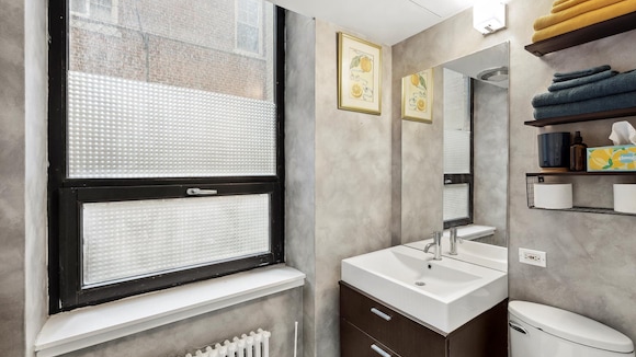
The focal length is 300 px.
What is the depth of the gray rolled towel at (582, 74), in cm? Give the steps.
Edge pixels: (552, 78), (611, 68)
True span ≈ 23.5 cm
Span in the image = sqrt((611 - 552)^2 + (78 - 68)^2) = 60 px
Depth = focal length * true span / span in the image = 300 * 23.5 / 60 = 117.5 cm
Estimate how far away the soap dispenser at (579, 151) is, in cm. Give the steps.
Edge pixels: (579, 131), (577, 171)
True span ≈ 16.3 cm
Span in the image = sqrt((579 - 577)^2 + (171 - 131)^2) = 40 px
Depth = focal length * true span / span in the image = 300 * 16.3 / 40 = 122.2 cm
